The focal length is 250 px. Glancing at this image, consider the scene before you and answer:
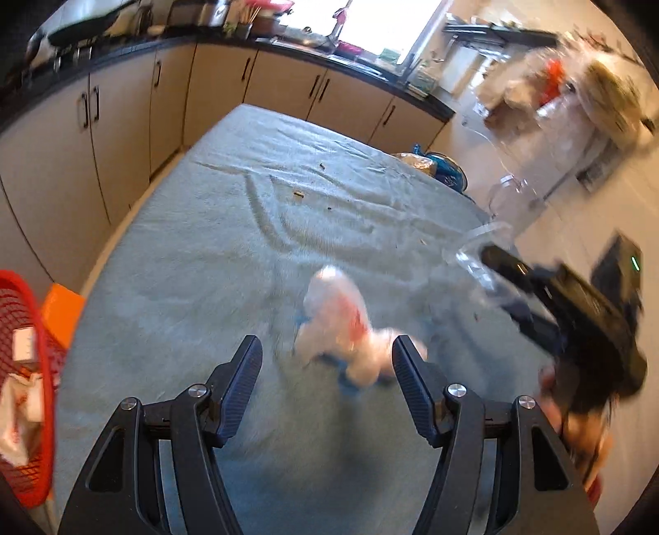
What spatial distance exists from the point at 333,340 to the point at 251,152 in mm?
264

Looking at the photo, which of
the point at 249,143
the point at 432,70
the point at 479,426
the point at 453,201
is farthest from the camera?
the point at 432,70

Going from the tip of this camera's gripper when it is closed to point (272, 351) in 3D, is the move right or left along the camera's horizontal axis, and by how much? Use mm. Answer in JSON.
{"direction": "left", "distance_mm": 38}

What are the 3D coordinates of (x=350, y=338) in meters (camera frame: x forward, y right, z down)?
(0.157, 0.014, 0.041)

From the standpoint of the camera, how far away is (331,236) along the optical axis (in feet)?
0.84

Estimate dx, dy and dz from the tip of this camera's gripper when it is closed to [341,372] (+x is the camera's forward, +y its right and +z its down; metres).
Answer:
(0.046, 0.010, 0.038)

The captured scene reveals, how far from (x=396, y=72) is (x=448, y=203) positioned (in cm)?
153.2

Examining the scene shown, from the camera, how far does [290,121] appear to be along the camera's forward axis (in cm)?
39.3

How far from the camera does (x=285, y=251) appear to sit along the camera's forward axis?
0.22 meters

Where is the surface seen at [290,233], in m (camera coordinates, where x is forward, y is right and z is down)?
(0.235, -0.035, -0.038)

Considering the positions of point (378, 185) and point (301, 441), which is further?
point (378, 185)

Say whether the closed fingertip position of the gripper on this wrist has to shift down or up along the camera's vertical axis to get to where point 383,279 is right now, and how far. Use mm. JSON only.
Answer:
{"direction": "up", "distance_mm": 29}

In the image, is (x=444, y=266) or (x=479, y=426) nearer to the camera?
(x=479, y=426)

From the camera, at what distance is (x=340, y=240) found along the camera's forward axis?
0.26 meters

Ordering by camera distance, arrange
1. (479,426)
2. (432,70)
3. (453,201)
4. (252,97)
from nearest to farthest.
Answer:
(479,426) < (453,201) < (252,97) < (432,70)

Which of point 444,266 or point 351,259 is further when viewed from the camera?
point 444,266

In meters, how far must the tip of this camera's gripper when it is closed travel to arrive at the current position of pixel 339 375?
0.06

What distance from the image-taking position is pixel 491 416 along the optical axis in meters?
0.06

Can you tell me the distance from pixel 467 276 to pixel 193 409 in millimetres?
360

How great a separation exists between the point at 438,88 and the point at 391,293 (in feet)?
5.67

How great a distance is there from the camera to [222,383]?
0.259ft

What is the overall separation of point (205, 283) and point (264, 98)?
131.3 cm

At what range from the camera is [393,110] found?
3.641 ft

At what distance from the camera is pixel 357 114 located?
114.1 centimetres

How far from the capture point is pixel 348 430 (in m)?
0.15

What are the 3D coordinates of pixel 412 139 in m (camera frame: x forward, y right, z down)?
(1.229, 0.482, -0.762)

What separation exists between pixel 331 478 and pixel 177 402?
0.403ft
